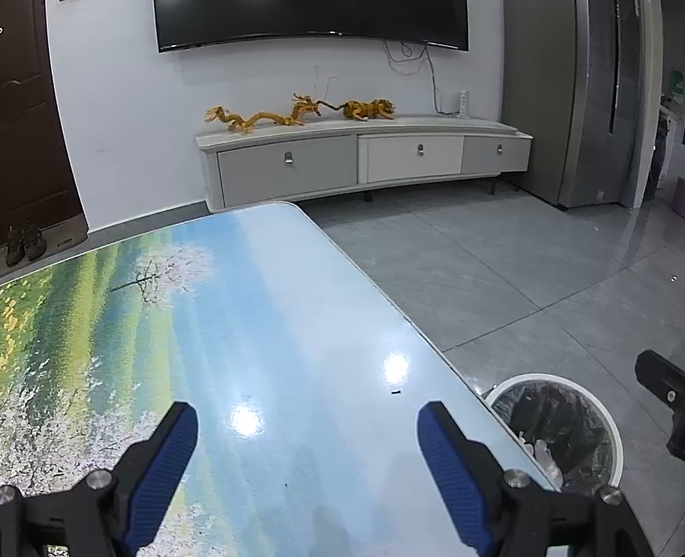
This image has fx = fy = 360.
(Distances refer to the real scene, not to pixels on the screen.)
The straight-line distance between point (x=114, y=74) and point (x=54, y=182) is 1.0 m.
Point (x=535, y=303) is at a depth of 1.1 m.
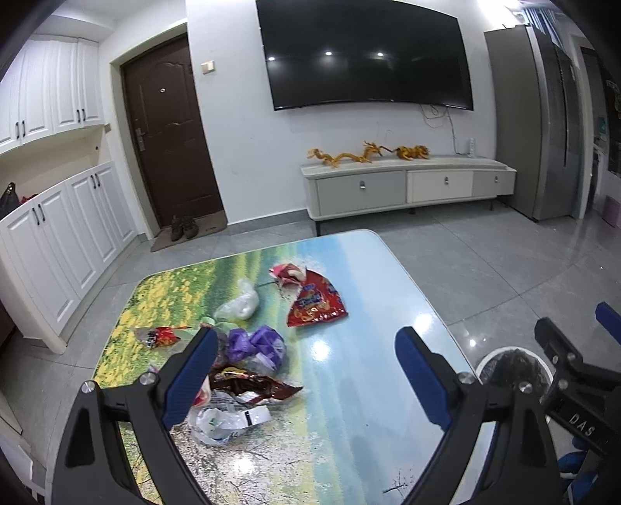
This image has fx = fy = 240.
The straight-line distance between point (x=490, y=340) and point (x=271, y=153) is 1.6 m.
Point (x=469, y=133) is at a depth of 1.4 m.
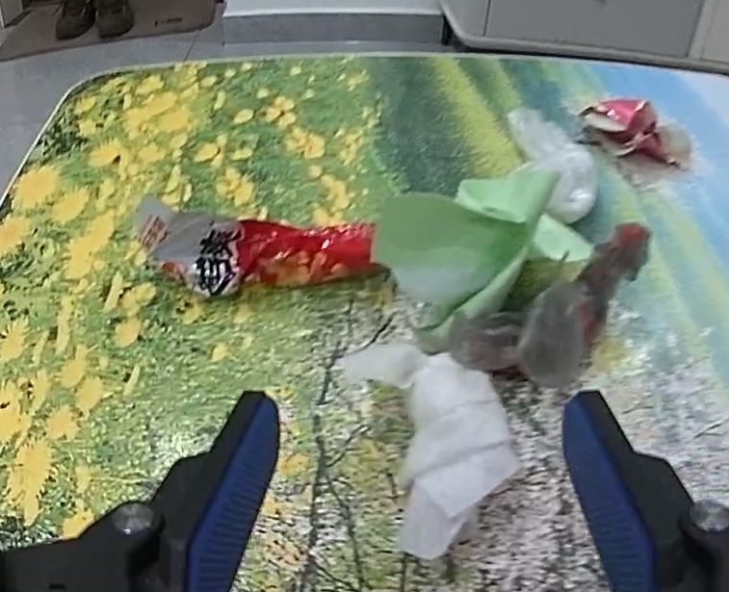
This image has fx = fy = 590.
The straight-line distance between point (x=481, y=243) and point (x=184, y=133) is 0.2 m.
Point (x=481, y=243) is at a depth of 0.2 m.
